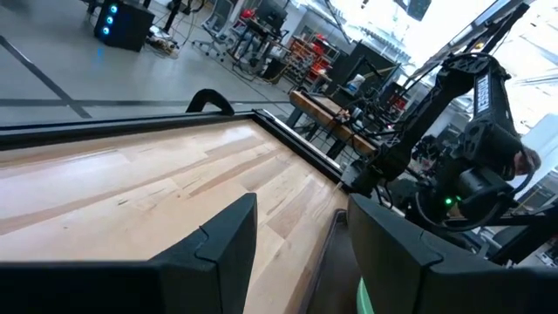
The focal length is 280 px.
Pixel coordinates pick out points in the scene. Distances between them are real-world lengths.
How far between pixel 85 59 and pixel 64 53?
0.156m

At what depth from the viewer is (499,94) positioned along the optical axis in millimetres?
517

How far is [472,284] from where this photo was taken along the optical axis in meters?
0.047

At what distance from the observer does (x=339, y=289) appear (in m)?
0.397

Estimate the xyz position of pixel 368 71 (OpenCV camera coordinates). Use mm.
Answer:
(1064, -1068, 3424)

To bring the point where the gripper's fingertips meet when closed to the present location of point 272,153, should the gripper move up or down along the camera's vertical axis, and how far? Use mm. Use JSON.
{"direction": "up", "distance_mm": 33}

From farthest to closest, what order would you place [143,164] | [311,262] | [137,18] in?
1. [137,18]
2. [311,262]
3. [143,164]

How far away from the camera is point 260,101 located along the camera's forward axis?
4708 mm

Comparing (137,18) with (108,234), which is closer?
(108,234)

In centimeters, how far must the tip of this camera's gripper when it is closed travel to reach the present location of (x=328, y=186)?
62.2

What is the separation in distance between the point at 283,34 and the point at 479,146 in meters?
5.047

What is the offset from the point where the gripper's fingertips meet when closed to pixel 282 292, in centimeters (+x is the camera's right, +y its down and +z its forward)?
(-0.8, 13.9, 22.5)

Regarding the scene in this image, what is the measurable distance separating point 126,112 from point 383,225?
251.1 cm

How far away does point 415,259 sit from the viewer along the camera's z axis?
0.205 feet

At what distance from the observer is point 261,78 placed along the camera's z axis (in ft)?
17.600

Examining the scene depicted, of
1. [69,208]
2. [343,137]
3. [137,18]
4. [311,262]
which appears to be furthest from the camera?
[137,18]

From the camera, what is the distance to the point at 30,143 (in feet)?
0.981

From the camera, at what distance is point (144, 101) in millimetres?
2528

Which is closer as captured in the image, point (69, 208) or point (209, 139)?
point (69, 208)

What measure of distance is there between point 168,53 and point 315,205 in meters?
4.092

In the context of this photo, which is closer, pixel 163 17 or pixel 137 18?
pixel 137 18

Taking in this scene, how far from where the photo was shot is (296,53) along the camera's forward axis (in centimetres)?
499.1

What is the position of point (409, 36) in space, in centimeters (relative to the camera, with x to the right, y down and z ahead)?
(211.7, -203.6, 461.6)

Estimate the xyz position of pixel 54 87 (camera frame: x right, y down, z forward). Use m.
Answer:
(-1.589, -0.507, 1.962)

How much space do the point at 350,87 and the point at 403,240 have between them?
11.200 feet

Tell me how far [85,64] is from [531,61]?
5.640 meters

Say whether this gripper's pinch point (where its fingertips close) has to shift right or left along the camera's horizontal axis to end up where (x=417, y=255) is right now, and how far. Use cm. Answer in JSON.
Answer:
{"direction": "right", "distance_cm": 2.0}
